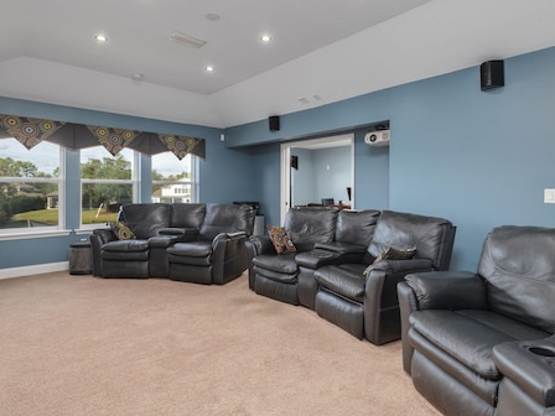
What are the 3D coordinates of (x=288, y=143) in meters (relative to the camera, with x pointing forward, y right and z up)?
(6.69, 0.22, 1.30)

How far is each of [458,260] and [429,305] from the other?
182cm

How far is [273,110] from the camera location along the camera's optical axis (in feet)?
19.1

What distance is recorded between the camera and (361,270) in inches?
127

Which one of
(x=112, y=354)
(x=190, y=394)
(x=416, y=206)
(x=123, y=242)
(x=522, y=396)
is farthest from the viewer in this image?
(x=123, y=242)

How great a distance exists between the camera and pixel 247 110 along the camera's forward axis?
6141 mm

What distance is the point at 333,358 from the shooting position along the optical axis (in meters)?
2.58

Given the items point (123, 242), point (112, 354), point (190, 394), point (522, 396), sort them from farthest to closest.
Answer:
1. point (123, 242)
2. point (112, 354)
3. point (190, 394)
4. point (522, 396)

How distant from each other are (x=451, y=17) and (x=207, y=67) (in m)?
3.09

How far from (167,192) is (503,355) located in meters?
6.03

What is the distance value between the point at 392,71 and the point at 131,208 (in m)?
4.34

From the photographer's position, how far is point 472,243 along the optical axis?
11.7 ft

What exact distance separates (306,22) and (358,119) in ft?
5.58

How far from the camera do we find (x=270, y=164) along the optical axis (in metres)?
7.10

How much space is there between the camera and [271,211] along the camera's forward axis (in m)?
7.10

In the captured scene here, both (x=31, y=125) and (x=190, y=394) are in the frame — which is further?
(x=31, y=125)

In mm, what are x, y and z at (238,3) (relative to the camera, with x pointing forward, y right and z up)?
(2956, -344, 1837)

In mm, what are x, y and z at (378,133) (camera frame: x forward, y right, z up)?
(4759, 1442, 1075)

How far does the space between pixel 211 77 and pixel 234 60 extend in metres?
0.85

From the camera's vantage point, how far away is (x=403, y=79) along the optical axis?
4000 mm

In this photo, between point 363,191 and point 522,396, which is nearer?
point 522,396

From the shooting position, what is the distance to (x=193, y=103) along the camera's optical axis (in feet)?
20.4
